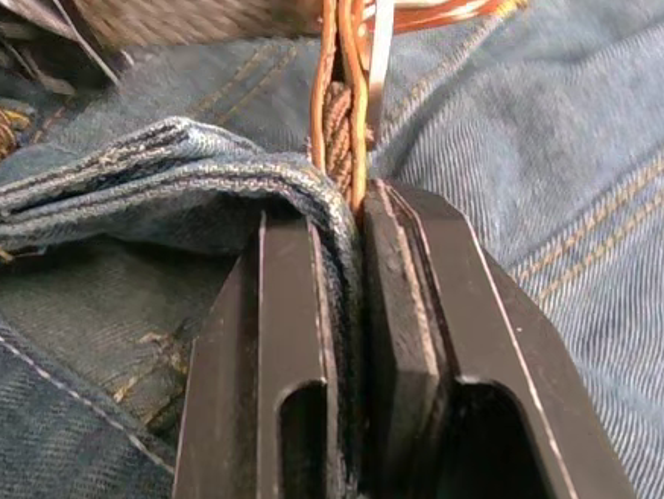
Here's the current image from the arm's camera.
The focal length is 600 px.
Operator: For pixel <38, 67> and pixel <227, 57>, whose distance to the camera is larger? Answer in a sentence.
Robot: Pixel <227, 57> lies farther out.
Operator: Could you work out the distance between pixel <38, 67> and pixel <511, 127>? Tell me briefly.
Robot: Straight line: 10 centimeters.
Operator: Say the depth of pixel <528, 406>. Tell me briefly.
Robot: Maybe 6 centimeters.
